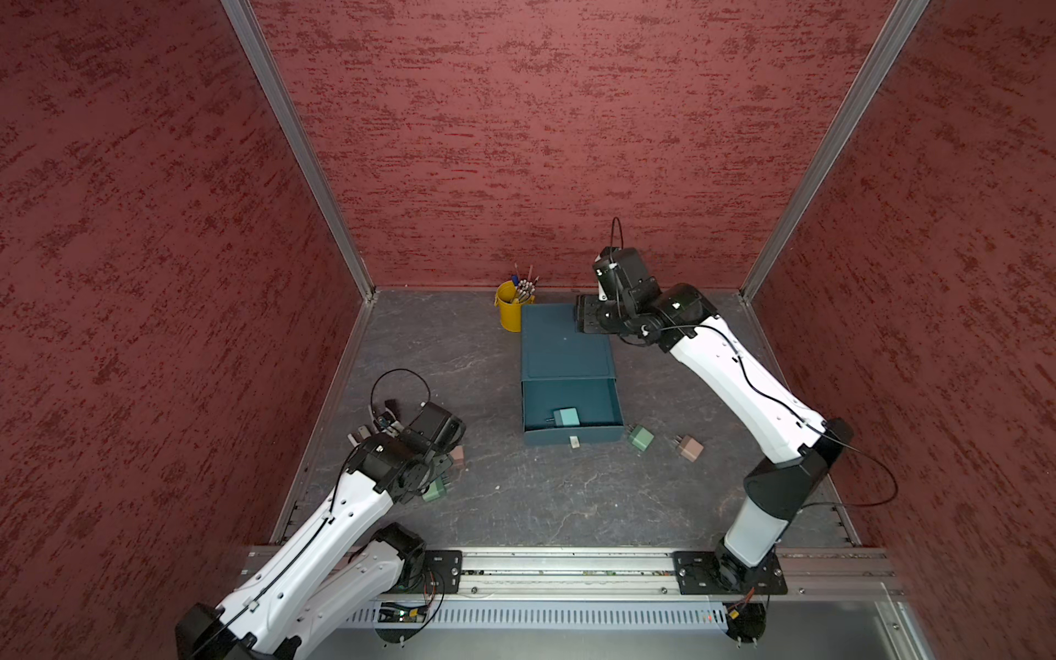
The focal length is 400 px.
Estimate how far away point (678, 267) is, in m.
1.207
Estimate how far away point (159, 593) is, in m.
0.590
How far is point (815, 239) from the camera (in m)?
0.981
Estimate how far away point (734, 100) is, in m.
0.841
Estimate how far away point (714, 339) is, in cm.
48.6
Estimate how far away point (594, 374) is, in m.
0.774
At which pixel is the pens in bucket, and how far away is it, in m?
(526, 288), 1.004 m
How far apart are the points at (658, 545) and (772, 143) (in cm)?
91.6
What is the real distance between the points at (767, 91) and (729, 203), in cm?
26.9
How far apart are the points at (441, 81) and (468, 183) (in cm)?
22.6
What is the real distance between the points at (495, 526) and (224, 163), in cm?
84.5
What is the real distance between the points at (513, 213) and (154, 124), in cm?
68.5
